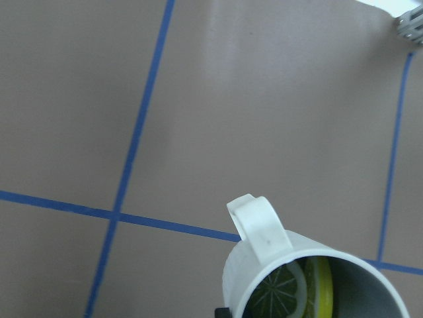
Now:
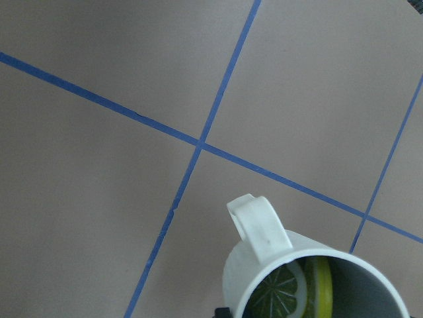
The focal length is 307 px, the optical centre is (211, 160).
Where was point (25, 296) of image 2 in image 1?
out of view
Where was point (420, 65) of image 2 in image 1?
out of view
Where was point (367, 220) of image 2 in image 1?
out of view
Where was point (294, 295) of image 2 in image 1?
moved
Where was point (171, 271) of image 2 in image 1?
out of view
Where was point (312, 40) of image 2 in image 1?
out of view
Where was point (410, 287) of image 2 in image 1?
out of view
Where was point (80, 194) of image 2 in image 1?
out of view
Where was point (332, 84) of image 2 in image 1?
out of view
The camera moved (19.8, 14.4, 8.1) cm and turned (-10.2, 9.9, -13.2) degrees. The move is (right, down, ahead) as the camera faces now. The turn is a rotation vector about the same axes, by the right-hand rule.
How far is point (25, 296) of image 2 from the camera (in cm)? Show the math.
In image 1: out of view, so can't triangulate
Depth by eye ≈ 38.3 cm
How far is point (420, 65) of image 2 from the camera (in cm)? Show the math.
In image 1: out of view, so can't triangulate
Depth by eye ≈ 61.4 cm
